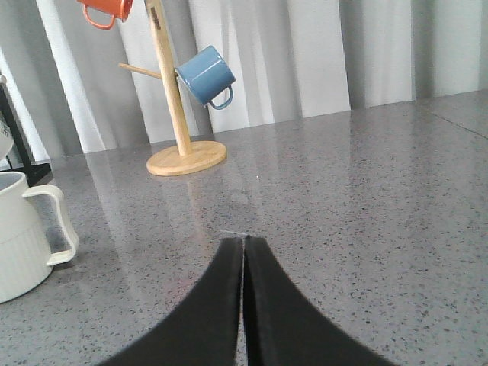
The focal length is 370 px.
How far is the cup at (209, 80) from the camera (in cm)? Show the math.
True size ≈ 6.6 cm
Endpoints: (192, 93), (228, 68)
Size in the image = √((228 − 192)² + (93 − 68)²) = 44 px
Depth = focal length × true size / size in the image = 370 × 6.6 / 44 = 55.5 cm
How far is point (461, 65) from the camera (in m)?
0.72
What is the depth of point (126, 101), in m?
0.75
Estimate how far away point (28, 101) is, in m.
0.75
